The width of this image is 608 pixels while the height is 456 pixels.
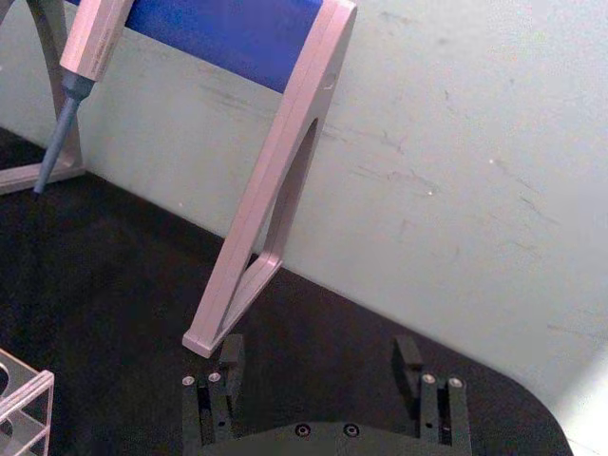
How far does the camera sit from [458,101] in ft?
1.13

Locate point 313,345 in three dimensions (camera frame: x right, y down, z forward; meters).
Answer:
(0.012, 0.110, 0.351)

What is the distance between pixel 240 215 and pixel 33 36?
0.40m

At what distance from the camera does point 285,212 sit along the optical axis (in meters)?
0.38

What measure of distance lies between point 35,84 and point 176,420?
0.46 meters

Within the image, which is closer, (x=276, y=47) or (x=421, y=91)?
(x=276, y=47)

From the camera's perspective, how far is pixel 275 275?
426 millimetres

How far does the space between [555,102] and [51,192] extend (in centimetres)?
51.6

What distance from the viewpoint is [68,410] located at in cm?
22.7

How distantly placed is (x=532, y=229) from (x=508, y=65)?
0.16 m

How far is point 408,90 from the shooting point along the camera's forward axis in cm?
35.2

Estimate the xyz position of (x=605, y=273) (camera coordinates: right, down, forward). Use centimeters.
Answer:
(29.6, 4.4, 36.0)

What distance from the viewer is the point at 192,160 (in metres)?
0.44

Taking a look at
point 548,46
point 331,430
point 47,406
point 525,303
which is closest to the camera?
point 331,430

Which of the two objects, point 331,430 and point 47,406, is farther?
point 47,406

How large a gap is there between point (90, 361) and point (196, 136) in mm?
265

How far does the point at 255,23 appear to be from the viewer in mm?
257

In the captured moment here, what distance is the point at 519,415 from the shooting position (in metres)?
0.37

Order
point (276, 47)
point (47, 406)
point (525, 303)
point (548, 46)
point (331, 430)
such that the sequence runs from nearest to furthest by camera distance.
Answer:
point (331, 430) → point (47, 406) → point (276, 47) → point (548, 46) → point (525, 303)

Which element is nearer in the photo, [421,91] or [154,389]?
[154,389]

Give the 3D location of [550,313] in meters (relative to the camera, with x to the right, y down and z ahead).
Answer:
(0.259, 0.089, 0.386)

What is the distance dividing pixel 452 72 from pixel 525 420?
1.118ft

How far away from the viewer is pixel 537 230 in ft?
1.19
